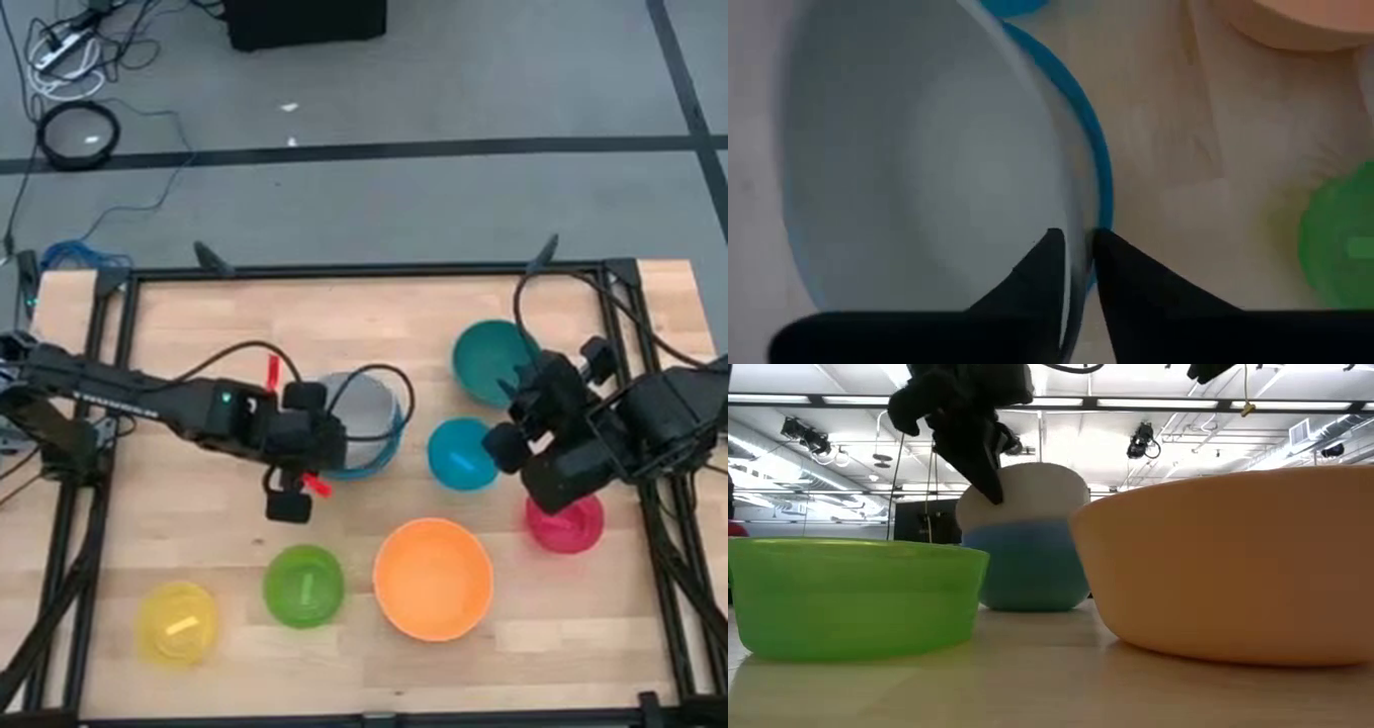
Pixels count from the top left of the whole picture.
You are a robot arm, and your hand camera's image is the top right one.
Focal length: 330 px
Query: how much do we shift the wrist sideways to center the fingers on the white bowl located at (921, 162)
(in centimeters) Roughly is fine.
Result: 8 centimeters left
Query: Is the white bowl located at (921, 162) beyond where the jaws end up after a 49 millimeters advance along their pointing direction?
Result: yes
